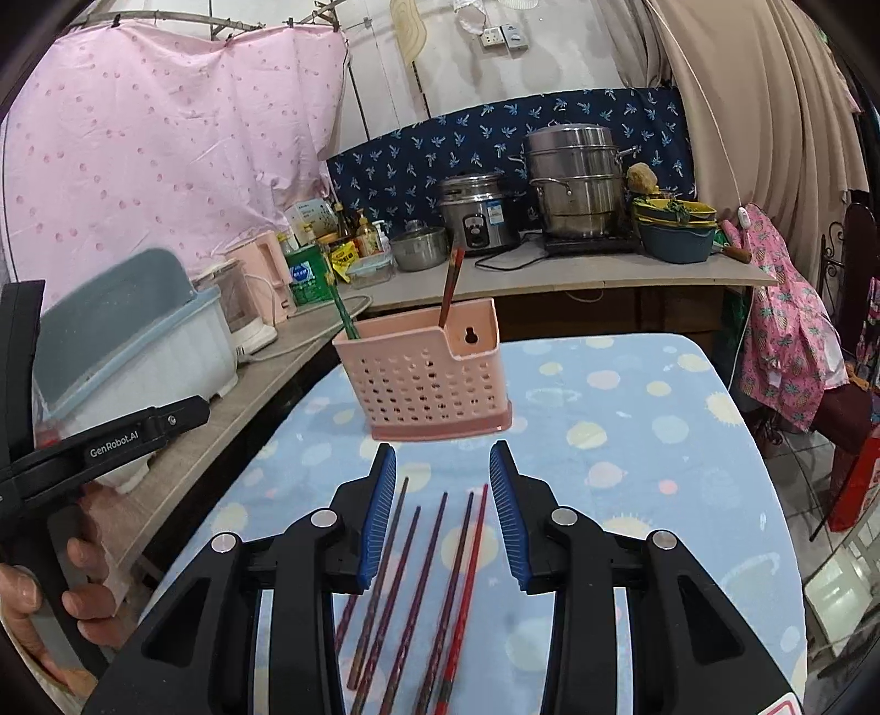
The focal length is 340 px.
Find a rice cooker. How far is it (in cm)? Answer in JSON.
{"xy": [479, 211], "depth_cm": 93.9}
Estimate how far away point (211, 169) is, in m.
0.686
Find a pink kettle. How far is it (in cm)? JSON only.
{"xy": [264, 280], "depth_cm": 71.7}
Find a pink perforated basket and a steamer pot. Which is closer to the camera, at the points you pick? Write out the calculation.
Pink perforated basket: at (429, 379), depth ~ 37.7 cm
Steamer pot: at (578, 181), depth ~ 73.1 cm
Depths: 37.7 < 73.1
Closer to the camera: pink perforated basket
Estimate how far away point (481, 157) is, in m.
1.070
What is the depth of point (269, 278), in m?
0.794
